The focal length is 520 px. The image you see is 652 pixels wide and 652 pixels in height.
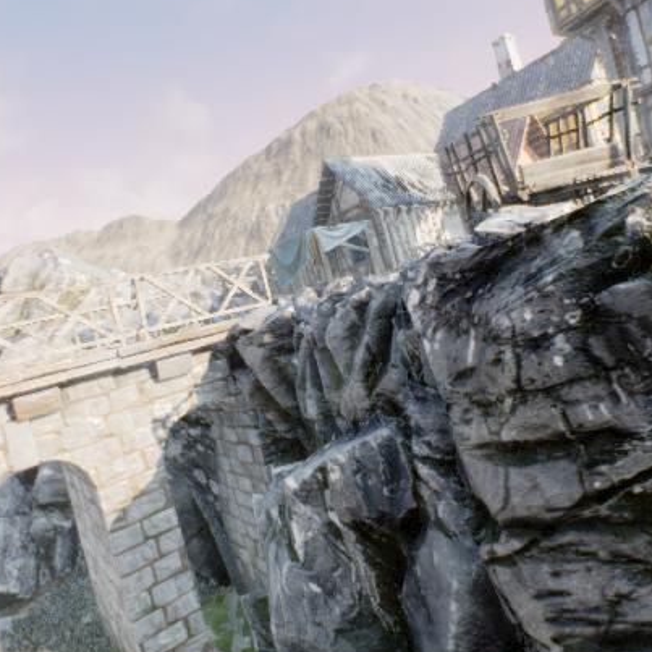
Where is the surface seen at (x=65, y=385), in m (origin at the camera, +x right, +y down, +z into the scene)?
(-4.26, 0.97, 8.41)

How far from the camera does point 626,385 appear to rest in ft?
13.7

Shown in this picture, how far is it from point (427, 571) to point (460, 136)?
95.6 feet

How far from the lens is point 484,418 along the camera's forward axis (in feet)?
16.2

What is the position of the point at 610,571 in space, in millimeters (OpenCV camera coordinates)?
(2373, 2045, 4429)

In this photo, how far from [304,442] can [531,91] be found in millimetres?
25569

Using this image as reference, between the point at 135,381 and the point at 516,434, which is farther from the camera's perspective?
the point at 135,381

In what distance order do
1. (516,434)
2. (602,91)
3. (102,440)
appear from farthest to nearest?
(102,440)
(602,91)
(516,434)

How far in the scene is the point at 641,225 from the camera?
13.2 feet

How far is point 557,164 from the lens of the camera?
6.06m

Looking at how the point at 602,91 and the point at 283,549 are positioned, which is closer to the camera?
the point at 602,91

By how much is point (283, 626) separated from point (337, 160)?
20.2 metres

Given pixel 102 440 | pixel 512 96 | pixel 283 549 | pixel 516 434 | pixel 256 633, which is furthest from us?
pixel 512 96

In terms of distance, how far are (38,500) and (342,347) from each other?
16490 mm

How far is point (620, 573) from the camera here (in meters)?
4.40

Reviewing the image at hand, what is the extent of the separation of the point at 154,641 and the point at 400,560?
505 centimetres

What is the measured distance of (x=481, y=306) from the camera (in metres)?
4.93

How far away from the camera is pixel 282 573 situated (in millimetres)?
7296

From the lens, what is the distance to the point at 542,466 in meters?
4.61

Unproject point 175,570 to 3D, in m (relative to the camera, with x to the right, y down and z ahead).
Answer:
(-2.62, 4.24, 9.10)

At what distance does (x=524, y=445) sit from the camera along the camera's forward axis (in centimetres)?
472

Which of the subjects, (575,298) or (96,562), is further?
(96,562)

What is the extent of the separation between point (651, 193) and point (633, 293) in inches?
30.8
